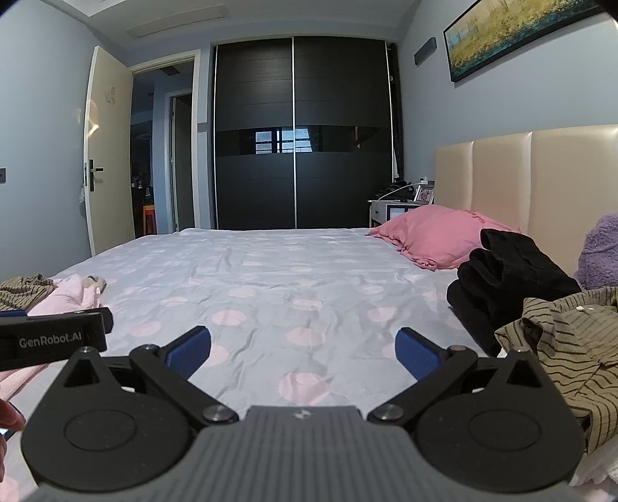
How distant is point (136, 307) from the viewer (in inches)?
23.54

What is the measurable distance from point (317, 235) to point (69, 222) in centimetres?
184.3

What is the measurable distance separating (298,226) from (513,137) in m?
1.920

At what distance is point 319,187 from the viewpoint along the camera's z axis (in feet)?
8.114

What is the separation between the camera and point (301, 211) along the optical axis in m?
2.522

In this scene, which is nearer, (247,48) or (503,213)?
(503,213)

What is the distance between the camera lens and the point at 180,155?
3.548 metres

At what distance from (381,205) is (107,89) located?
98.60 inches

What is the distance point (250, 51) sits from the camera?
2173 millimetres

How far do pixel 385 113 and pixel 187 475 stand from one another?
2770 mm

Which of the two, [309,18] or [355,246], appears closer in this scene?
[355,246]

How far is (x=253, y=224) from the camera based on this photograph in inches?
100.98

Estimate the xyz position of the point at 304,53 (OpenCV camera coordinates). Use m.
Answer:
(-0.016, -1.916, 2.176)

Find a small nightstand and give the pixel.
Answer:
[390,212]

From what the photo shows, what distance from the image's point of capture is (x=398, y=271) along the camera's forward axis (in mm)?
854

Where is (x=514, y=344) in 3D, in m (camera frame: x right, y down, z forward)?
(0.229, 0.092, 0.247)

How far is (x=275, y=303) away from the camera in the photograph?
2.112 ft

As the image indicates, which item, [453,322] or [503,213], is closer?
[453,322]

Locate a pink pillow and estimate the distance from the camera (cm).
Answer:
[436, 235], 93.7 cm

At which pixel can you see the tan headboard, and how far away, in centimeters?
[541, 173], 75.7 centimeters

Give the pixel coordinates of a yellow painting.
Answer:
(513, 34)
